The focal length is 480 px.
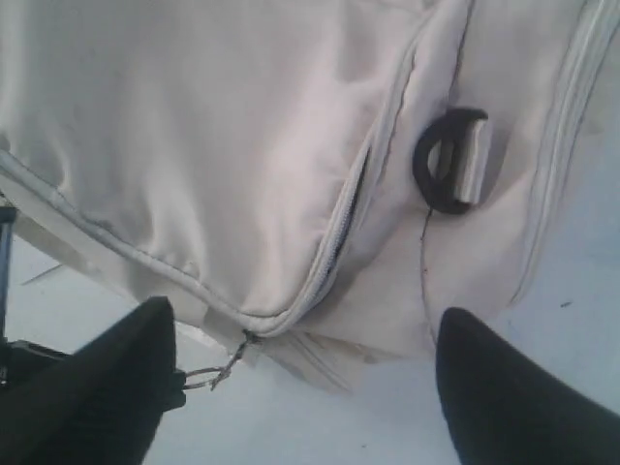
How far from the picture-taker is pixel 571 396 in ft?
0.268

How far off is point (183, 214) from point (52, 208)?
75 mm

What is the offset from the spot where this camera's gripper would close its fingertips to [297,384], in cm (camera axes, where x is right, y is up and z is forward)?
(-0.7, -9.6, 24.4)

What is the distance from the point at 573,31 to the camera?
20.9 cm

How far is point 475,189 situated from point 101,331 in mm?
333

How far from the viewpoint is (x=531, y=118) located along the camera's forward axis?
0.694 feet

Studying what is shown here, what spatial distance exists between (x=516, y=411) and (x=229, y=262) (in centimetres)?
18.7

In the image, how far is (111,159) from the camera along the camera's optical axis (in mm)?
283

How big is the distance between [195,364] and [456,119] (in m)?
0.281

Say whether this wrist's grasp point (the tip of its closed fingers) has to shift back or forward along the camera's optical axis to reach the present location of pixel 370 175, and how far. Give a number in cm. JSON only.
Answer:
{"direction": "forward", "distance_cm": 8.7}

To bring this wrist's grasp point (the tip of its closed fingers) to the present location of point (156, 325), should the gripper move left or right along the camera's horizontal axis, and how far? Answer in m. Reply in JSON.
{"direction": "left", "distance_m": 0.032}

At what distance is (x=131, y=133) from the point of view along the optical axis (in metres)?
0.293

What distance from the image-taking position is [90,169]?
0.909 feet

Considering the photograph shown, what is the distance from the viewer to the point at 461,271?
0.209 metres

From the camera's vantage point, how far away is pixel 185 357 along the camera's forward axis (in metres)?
0.386

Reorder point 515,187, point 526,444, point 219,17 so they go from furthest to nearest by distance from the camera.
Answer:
1. point 219,17
2. point 515,187
3. point 526,444

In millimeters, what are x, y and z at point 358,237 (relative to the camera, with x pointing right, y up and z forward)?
(22, -10, 211)

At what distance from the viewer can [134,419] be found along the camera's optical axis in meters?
0.096

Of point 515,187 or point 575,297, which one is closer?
point 515,187

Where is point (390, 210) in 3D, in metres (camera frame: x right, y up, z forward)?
(0.037, 0.002, 0.214)

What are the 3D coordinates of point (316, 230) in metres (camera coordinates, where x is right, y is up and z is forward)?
(0.004, -0.007, 0.222)

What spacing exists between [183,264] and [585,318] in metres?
0.277

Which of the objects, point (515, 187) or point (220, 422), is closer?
point (515, 187)

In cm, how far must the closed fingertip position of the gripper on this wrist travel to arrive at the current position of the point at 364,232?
9.7

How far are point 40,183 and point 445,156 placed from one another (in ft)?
0.722

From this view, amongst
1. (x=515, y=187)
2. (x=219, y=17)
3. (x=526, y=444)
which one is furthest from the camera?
(x=219, y=17)

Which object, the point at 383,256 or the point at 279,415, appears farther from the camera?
the point at 279,415
